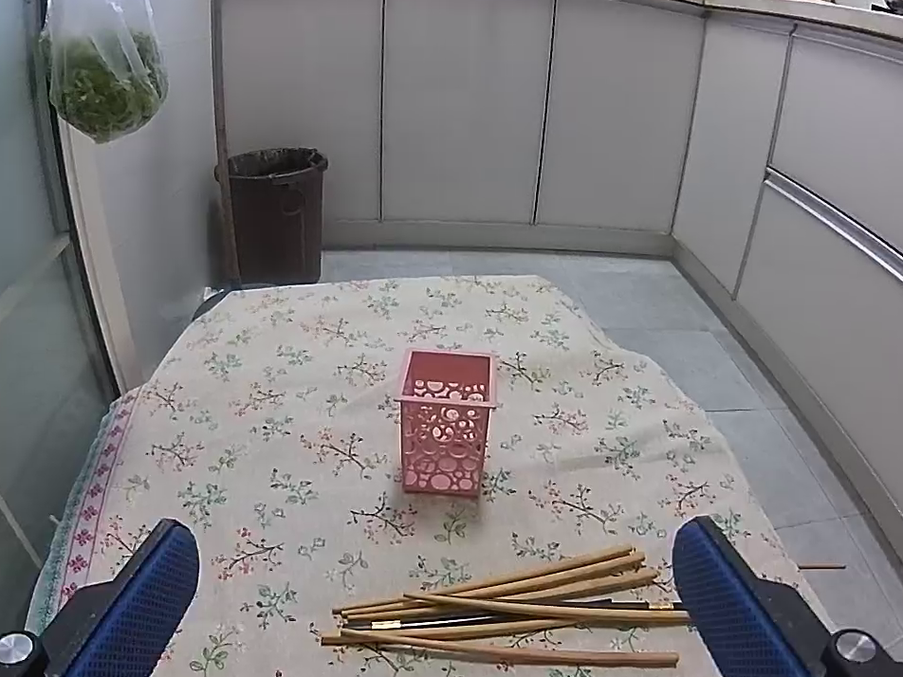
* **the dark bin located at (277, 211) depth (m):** 1.24
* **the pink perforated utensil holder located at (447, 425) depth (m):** 0.47
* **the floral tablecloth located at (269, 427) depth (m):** 0.58
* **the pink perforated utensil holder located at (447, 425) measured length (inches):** 5
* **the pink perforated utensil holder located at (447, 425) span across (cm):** 7
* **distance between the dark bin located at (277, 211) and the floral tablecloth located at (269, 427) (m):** 0.80
